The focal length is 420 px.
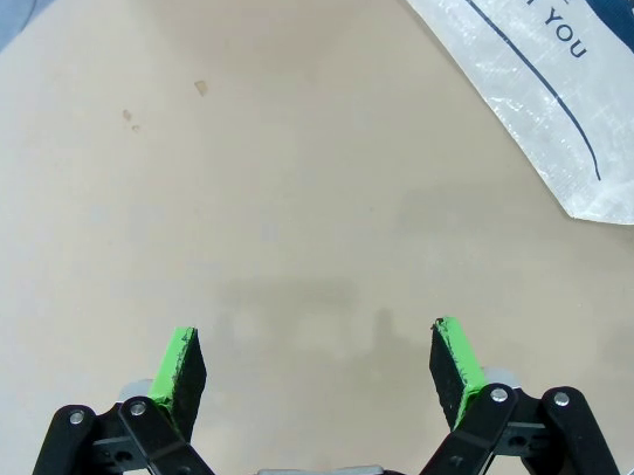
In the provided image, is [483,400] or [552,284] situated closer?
[483,400]

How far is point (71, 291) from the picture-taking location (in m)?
0.271

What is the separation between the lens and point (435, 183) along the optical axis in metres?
0.247

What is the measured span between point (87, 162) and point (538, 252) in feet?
1.024

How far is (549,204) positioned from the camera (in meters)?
0.238

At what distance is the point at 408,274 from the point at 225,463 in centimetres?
17.4

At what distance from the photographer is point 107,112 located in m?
0.275

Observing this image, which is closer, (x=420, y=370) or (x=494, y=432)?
(x=494, y=432)

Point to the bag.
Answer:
[567,95]

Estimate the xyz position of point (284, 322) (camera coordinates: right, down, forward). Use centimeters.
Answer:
(-2.0, 5.1, 25.2)

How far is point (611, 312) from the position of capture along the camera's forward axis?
0.229 meters

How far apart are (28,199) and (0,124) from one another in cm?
8.5

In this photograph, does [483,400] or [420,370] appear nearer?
[483,400]

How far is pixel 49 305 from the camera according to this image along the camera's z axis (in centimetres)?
27.3

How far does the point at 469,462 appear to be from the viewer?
0.251ft

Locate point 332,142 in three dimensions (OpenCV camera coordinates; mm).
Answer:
(9, -58, 255)

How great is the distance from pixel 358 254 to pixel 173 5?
229mm

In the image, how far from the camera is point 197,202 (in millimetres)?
263
